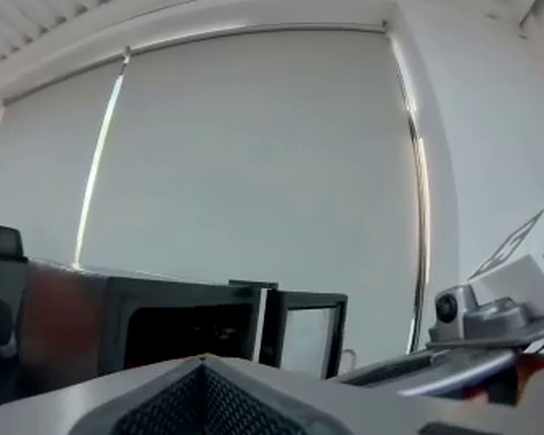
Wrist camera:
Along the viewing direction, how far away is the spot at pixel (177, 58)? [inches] 54.7
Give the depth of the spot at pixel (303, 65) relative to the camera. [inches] 51.7
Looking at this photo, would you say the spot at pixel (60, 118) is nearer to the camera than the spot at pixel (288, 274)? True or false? false
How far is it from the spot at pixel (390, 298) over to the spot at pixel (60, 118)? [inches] 94.8
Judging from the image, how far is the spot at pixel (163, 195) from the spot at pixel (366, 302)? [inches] 42.3
